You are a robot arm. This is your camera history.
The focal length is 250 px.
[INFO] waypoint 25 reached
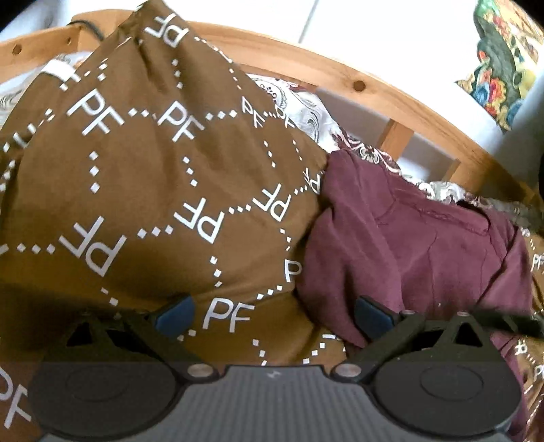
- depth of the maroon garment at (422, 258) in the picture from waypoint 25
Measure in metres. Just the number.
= 0.253
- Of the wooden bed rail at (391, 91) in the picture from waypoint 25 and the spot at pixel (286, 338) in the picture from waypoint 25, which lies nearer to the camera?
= spot at pixel (286, 338) in the picture from waypoint 25
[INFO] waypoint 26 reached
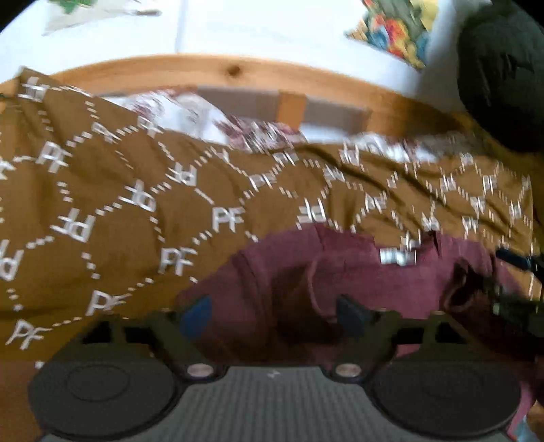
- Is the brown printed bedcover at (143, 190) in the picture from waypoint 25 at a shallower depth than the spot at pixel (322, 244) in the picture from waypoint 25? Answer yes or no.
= Yes
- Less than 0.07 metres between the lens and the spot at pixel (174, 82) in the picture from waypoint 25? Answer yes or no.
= No
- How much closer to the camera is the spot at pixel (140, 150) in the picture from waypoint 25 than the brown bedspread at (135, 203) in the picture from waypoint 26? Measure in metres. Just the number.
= 0.071
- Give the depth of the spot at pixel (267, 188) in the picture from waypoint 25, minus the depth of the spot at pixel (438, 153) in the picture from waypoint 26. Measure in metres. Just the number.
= -0.195
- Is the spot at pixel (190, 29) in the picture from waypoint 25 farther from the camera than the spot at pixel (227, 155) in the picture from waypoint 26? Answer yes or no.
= No
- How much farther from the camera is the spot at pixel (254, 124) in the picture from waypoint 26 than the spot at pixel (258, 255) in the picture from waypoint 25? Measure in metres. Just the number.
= 0.209
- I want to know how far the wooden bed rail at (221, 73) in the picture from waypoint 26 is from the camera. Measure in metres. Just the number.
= 0.331
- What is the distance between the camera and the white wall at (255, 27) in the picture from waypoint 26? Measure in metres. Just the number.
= 0.336
